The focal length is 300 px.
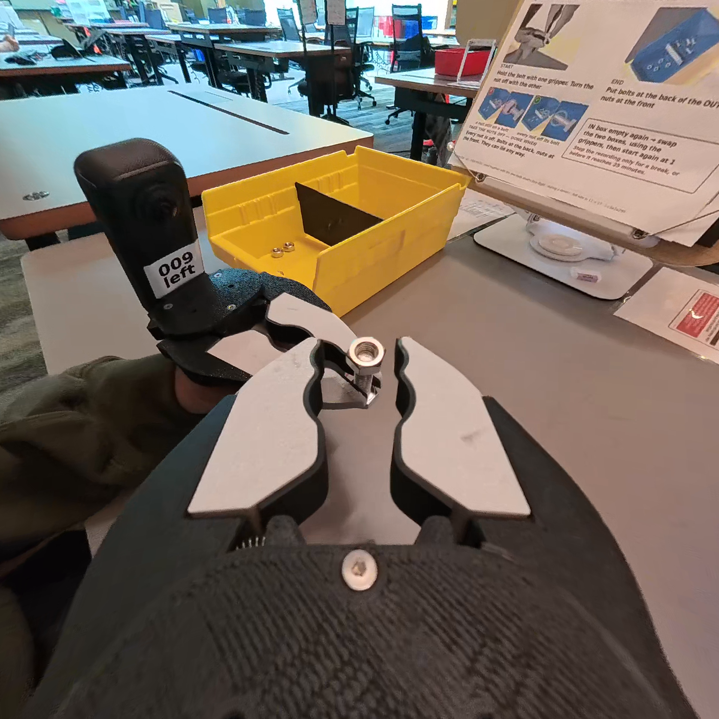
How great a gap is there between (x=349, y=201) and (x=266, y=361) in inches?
18.23

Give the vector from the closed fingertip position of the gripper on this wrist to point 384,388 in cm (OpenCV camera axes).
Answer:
(2.4, 3.7, 15.6)

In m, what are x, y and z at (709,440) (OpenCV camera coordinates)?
(0.306, 0.071, 0.264)

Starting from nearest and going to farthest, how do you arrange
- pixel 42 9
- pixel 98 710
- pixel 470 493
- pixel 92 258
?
pixel 98 710, pixel 470 493, pixel 92 258, pixel 42 9

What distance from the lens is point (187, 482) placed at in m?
0.068

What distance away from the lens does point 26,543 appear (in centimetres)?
20.5

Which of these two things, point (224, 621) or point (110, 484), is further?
point (110, 484)

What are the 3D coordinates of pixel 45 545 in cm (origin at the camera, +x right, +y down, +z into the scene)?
(-26.3, 15.6, 25.2)

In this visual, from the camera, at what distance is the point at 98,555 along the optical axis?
5.5 centimetres

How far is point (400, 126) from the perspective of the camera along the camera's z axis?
3835mm

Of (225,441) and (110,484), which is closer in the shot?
(225,441)

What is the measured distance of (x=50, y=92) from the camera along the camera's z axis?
6.329ft

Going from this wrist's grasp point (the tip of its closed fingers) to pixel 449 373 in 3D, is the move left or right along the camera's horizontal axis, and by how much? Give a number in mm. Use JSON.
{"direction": "right", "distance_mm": 31}

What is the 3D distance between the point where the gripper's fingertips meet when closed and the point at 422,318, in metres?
0.242

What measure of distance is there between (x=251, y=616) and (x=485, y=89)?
546 mm

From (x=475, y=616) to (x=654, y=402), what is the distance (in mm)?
363

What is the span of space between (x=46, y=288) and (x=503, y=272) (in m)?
0.628

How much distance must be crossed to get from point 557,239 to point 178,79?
6.032 meters

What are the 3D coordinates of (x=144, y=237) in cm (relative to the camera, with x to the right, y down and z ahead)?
(-11.4, -6.5, 16.1)

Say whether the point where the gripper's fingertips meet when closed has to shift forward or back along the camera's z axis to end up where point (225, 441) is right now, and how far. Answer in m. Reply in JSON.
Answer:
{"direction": "back", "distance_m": 0.067}

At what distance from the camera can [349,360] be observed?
0.141m

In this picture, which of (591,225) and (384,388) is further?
(591,225)

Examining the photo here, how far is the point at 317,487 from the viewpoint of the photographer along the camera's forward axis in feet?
0.240

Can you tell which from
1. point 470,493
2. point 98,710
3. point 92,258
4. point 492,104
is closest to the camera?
point 98,710

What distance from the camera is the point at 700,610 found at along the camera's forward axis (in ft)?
0.617

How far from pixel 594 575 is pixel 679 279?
1.900 feet

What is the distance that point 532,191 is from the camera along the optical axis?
1.172 feet
